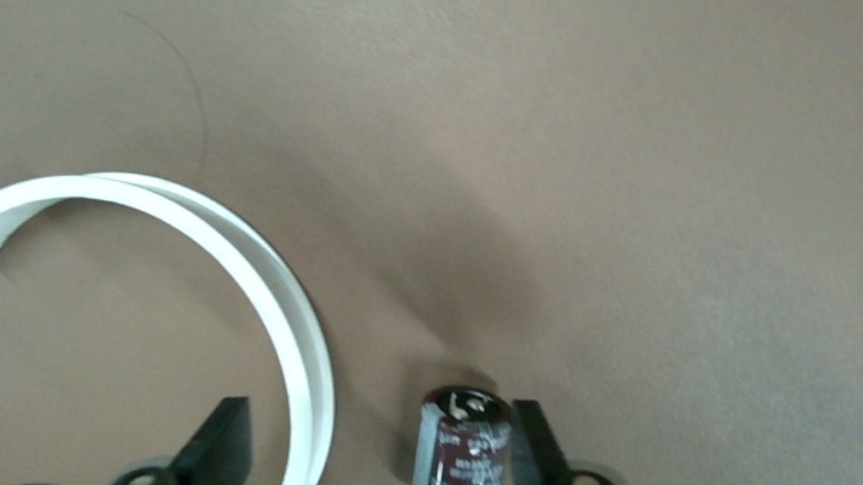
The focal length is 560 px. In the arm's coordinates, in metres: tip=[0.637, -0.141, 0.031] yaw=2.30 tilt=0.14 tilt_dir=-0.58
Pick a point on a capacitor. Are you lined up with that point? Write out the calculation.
Capacitor: at (460, 469)
Going straight down, the gripper lands at: (400, 388)
Offset right in the image ~ 0.023 m
Offset up in the image ~ -0.014 m
Image right, in the arm's axes = (cos(yaw), sin(yaw)) = (cos(2.30), sin(2.30)) = (-0.666, 0.746)
Image up, in the arm's axes = (-sin(yaw), cos(yaw)) = (-0.746, -0.666)
Move = offset right * image right + offset up * image up = 0.023 * (-0.666, 0.746) + (-0.014) * (-0.746, -0.666) = (-0.005, 0.026) m
Goal = tip + move = (0.637, -0.141) + (-0.005, 0.026) = (0.632, -0.115) m
Distance to move = sqrt((-0.005)**2 + 0.026**2) = 0.026 m
Lined up (within 0.02 m)? 0.026 >= 0.02, so no
